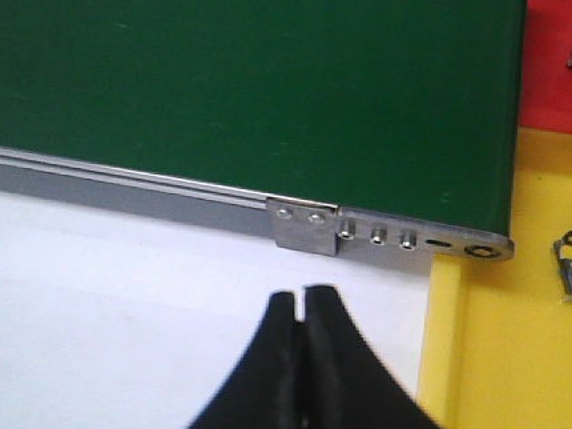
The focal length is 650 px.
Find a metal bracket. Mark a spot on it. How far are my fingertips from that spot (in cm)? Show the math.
Where the fingertips would meet: at (314, 342), depth ≈ 11.7 cm
Metal bracket: at (303, 224), depth ≈ 32.1 cm
Ahead = object depth - fingertip depth = 32.1 - 11.7 = 20.4 cm
Right of the fingertips ≈ 0.0 cm
Down from the fingertips ≈ -0.1 cm
Straight-line distance = √(ahead² + right² + down²) = √(20.4² + 0.0² + (-0.1)²) = 20.4 cm
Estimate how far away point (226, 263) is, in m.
0.365
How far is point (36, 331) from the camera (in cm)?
35.4
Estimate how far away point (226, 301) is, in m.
0.357
